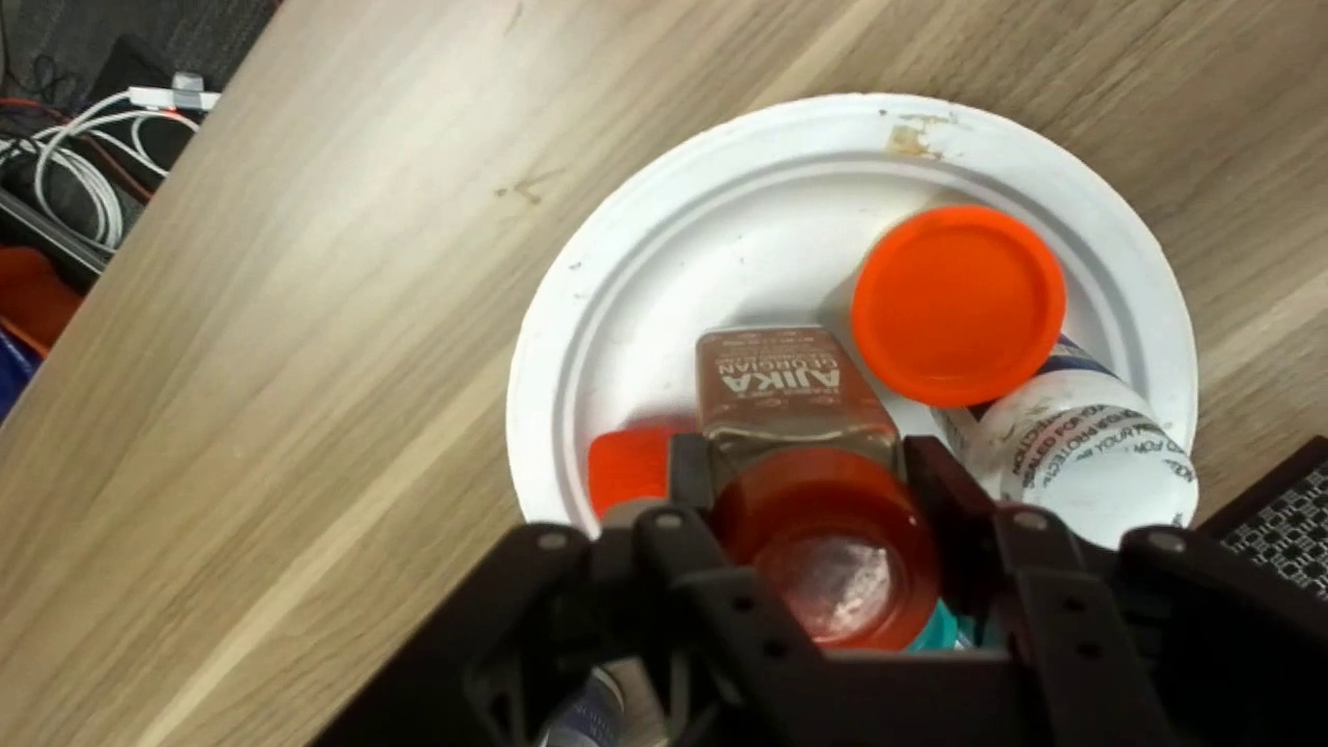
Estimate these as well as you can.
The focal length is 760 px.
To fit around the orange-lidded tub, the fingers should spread 0.05 m.
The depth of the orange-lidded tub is 0.19 m.
